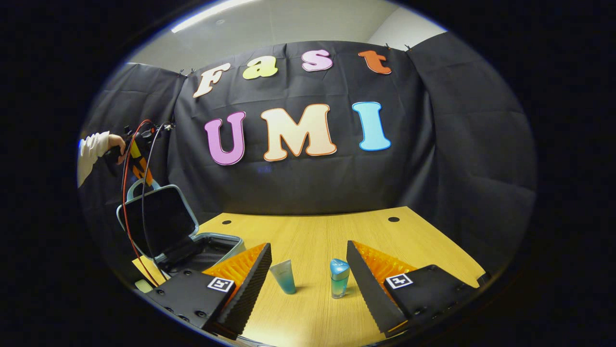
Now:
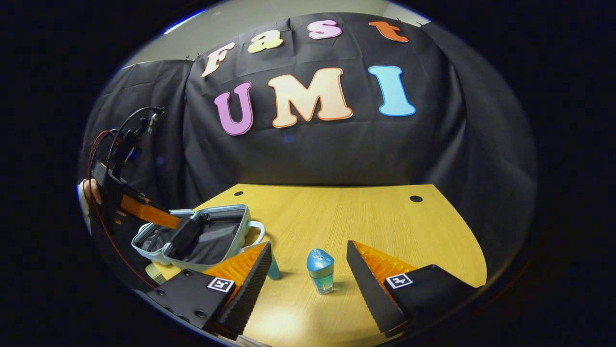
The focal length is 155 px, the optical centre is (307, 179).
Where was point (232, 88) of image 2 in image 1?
[224, 116]
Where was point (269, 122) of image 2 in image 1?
[260, 154]
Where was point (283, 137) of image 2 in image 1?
[272, 170]
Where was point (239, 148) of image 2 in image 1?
[227, 178]
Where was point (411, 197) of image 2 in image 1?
[389, 219]
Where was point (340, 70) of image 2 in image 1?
[327, 107]
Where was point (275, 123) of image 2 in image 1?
[266, 157]
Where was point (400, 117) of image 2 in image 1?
[377, 151]
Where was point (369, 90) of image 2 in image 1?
[351, 126]
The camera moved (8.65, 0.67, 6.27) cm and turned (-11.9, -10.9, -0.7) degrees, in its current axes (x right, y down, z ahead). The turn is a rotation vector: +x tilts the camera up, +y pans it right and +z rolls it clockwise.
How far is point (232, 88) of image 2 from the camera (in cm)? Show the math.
Same point in image 1: (224, 116)
Lens distortion: too large to triangulate
Estimated depth ≈ 67.8 cm
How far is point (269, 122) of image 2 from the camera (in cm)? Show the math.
Same point in image 1: (260, 154)
Lens distortion: too large to triangulate
Estimated depth ≈ 69.9 cm
